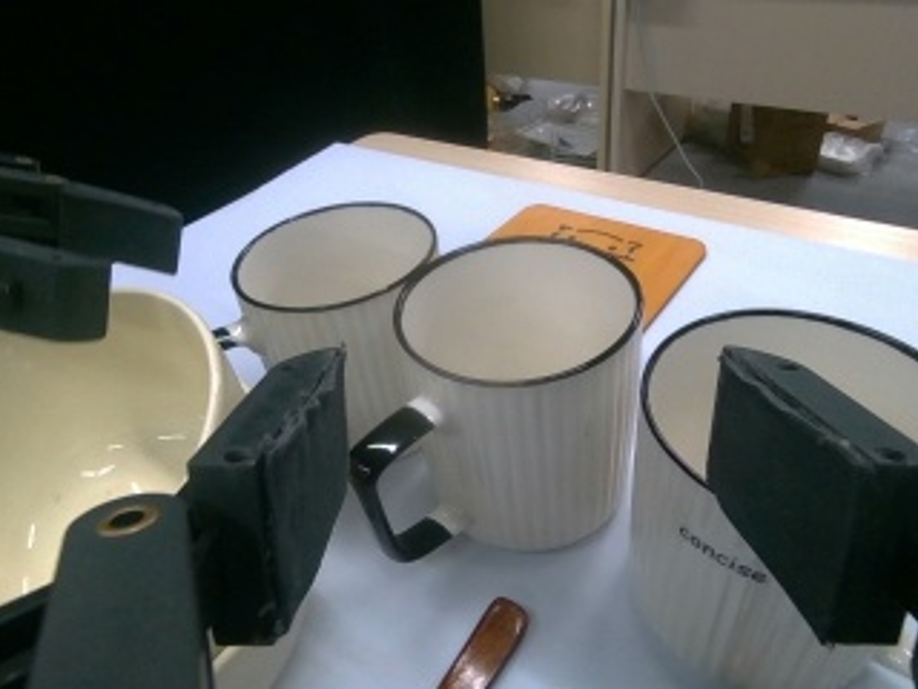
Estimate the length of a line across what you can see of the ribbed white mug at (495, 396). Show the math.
Physical size ~ 11.8 cm
Edges: (486, 541), (506, 243)
Size in the image = sqrt((506 - 486)**2 + (541 - 243)**2) = 299 px
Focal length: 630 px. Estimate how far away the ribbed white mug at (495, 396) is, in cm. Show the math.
Depth = focal length * physical size / size in the image = 630 * 11.8 / 299 = 24.9 cm
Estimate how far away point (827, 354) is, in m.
0.20
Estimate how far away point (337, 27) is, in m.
1.49
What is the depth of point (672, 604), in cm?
19.0
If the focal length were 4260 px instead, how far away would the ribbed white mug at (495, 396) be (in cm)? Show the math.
Depth = focal length * physical size / size in the image = 4260 * 11.8 / 299 = 168.1 cm
